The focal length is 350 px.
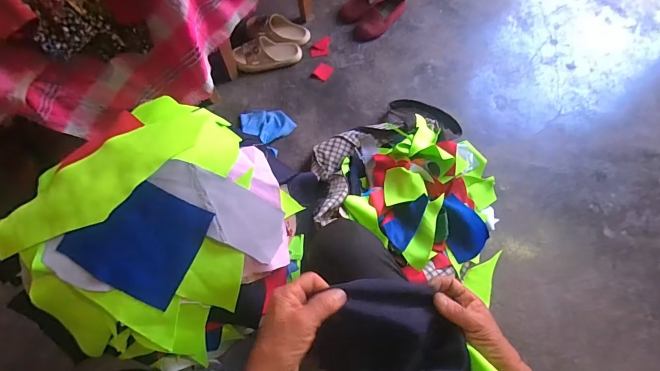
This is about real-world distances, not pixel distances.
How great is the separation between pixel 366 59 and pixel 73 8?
78.1 cm

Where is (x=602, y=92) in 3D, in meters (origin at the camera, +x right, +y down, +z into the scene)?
(0.860, -0.294, 1.116)

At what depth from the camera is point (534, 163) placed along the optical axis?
1.013 m

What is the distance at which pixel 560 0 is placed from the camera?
1246 millimetres

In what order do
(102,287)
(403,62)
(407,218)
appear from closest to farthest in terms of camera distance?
(102,287) < (407,218) < (403,62)

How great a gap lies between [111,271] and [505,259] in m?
0.861

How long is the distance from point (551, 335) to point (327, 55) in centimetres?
99.1

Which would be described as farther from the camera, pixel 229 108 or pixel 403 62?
pixel 403 62

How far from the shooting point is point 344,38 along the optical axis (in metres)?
1.174

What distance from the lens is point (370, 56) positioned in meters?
1.147

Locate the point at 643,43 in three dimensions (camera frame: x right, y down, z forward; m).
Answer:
(1.072, -0.487, 1.210)

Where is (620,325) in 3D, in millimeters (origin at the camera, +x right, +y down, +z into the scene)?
(679, 328, 827)

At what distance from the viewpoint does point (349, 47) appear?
1162mm

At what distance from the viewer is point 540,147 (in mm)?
1032

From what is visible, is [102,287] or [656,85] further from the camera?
[656,85]

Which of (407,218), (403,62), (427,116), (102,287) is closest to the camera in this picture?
(102,287)

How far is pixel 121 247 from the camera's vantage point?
1.322 ft

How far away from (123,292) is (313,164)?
57.9 centimetres

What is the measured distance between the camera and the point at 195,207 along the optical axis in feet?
1.384

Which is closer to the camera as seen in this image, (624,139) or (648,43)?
(624,139)

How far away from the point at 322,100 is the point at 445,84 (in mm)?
394

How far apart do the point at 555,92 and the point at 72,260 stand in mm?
1270

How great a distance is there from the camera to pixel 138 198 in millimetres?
421
